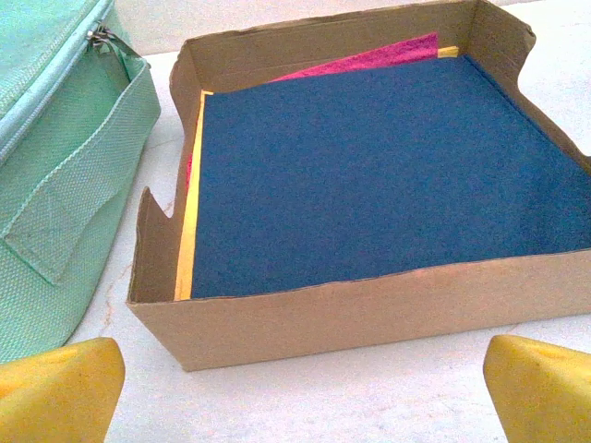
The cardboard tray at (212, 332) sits 4.6 cm from the gripper's fingertips.
